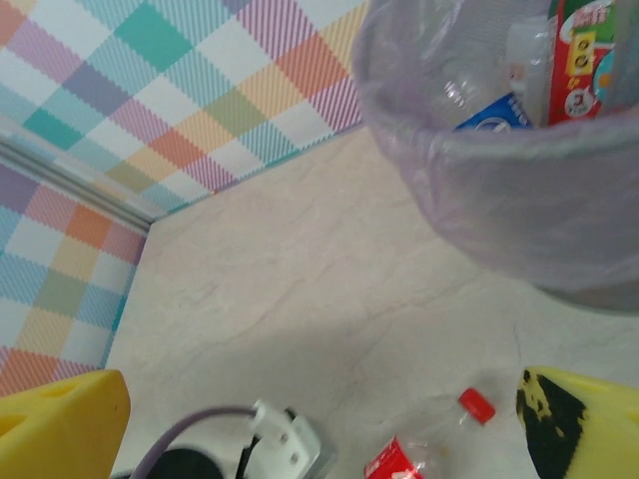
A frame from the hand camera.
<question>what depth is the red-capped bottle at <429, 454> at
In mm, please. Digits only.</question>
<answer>386</answer>
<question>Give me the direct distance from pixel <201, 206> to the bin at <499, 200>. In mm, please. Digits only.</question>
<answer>801</answer>
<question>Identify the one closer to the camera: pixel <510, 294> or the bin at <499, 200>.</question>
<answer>bin at <499, 200></answer>
